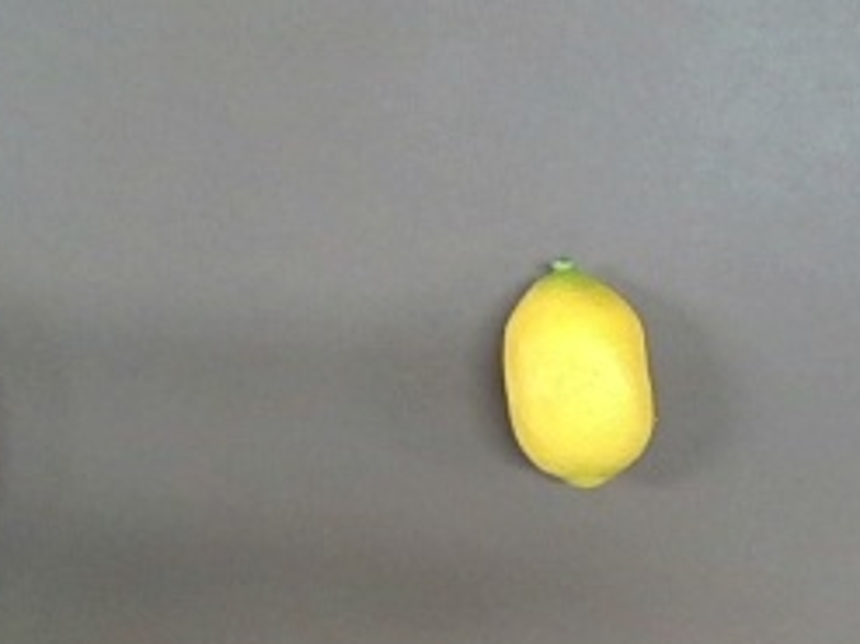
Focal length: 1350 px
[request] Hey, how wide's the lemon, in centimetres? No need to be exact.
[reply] 6 centimetres
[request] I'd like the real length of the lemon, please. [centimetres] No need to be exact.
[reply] 9 centimetres
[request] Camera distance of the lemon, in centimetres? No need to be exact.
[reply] 52 centimetres
